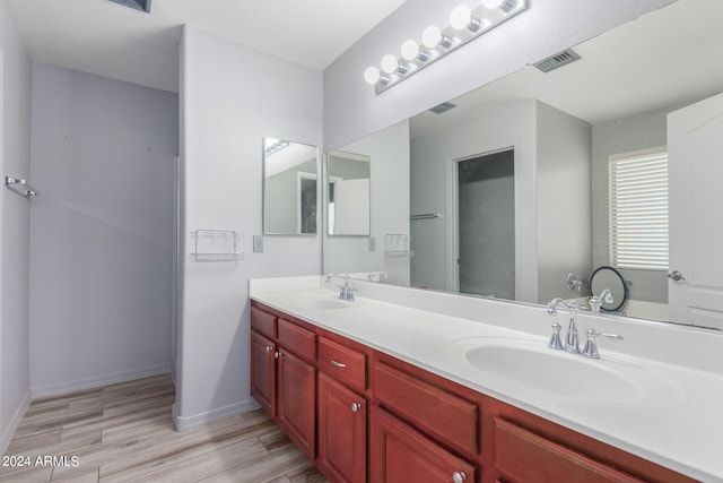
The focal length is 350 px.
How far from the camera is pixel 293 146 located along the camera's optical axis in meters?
2.55

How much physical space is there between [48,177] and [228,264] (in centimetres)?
162

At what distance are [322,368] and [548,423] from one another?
103cm

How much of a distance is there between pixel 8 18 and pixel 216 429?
263 cm

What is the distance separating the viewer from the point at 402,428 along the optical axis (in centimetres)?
115

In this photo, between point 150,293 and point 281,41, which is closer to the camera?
point 281,41

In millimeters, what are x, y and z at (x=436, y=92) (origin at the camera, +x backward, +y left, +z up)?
(-1767, -375, 744)

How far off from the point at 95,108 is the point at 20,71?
0.54m

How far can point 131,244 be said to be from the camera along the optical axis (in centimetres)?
293

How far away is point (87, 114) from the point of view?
2770 mm

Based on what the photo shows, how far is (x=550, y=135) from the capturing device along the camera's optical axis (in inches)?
54.2

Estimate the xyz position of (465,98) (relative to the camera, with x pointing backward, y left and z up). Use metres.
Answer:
(-1.63, -0.48, 0.66)

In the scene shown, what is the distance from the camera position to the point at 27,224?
2492mm

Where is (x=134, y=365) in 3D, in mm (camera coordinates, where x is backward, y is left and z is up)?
(-2945, 1884, -1034)

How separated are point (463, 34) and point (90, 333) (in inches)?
129

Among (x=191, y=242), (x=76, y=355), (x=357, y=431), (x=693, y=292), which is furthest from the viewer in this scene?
(x=76, y=355)

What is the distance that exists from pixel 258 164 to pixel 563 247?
1906mm

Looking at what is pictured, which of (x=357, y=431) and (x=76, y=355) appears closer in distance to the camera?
(x=357, y=431)

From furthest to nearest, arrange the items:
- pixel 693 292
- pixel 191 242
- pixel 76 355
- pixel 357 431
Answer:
1. pixel 76 355
2. pixel 191 242
3. pixel 357 431
4. pixel 693 292

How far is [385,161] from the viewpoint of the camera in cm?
215

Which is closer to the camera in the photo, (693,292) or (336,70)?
(693,292)

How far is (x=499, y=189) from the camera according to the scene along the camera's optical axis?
1.54 m

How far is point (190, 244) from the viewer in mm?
2168
